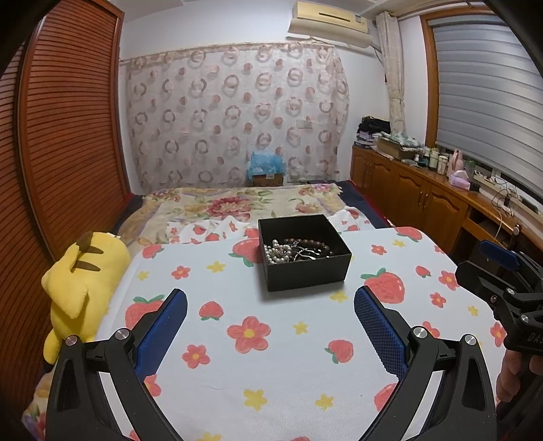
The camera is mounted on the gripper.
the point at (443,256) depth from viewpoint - 35.3 centimeters
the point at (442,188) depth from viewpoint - 102.9 centimeters
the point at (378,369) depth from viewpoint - 18.7 centimeters
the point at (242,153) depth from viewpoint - 202.0 centimeters
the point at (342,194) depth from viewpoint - 138.4 centimeters
